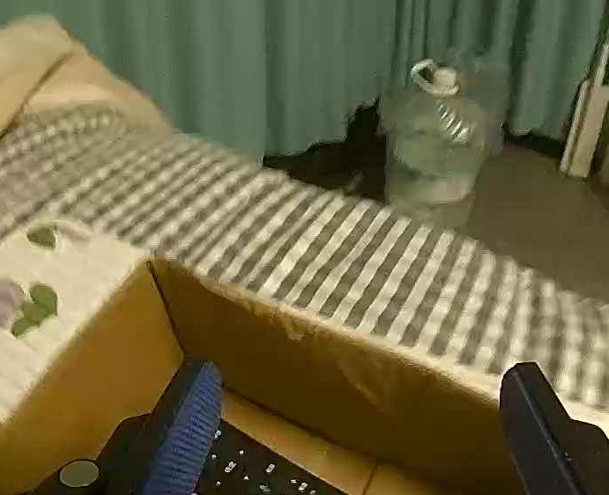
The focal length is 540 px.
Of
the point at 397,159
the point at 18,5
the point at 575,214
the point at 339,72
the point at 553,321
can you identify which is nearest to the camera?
the point at 553,321

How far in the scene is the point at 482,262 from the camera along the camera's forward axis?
386mm

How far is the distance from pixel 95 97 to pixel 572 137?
5.604ft

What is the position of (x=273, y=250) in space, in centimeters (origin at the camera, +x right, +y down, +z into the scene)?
(-2.2, 0.2, 39.4)

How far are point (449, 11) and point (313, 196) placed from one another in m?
1.737

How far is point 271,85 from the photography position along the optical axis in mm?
1555

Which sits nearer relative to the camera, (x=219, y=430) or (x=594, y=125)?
(x=219, y=430)

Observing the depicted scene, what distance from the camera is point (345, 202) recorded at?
438mm

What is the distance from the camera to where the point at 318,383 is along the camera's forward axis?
0.232 meters

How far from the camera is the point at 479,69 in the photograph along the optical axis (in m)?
1.720

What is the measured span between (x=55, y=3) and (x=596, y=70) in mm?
1687

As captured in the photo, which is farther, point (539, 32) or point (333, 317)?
point (539, 32)

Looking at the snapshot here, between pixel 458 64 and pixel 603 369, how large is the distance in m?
1.622

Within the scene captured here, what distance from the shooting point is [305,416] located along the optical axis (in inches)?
10.56

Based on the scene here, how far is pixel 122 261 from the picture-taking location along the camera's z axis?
37.9cm

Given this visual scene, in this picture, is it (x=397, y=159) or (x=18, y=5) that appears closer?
(x=18, y=5)

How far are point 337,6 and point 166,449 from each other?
176.5cm

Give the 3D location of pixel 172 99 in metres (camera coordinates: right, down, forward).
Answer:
(-0.336, -0.365, 1.305)

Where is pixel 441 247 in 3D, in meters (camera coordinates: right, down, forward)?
(0.102, 0.000, 0.398)

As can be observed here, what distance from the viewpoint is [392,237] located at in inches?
15.86

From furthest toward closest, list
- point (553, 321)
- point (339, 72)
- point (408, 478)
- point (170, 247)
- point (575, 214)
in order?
point (339, 72), point (575, 214), point (170, 247), point (553, 321), point (408, 478)

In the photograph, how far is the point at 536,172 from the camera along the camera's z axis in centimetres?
184.3

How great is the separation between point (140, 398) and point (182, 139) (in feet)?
1.070
